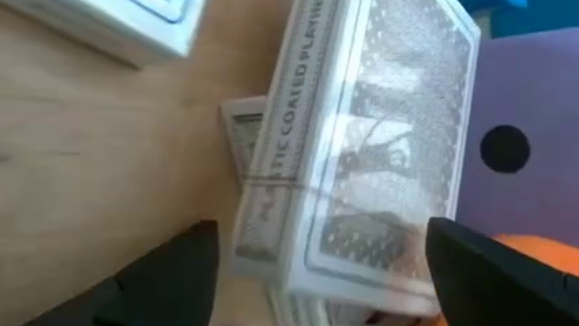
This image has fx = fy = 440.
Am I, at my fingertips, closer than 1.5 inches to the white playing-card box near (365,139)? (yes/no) Yes.
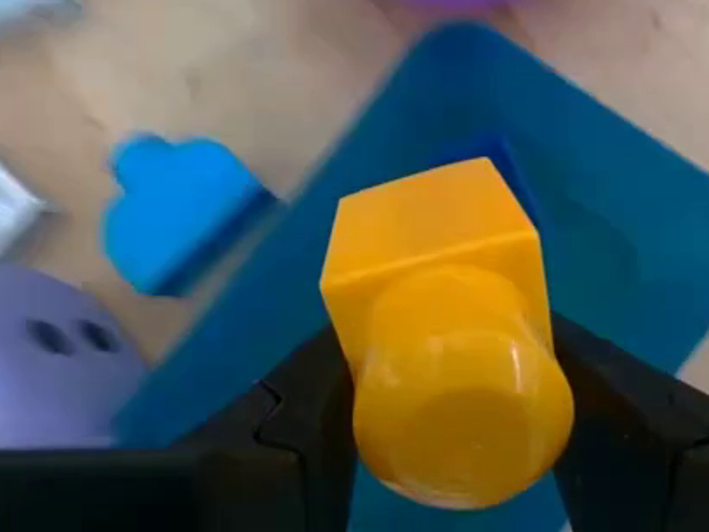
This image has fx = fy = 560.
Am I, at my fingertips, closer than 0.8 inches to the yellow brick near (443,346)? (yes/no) No.
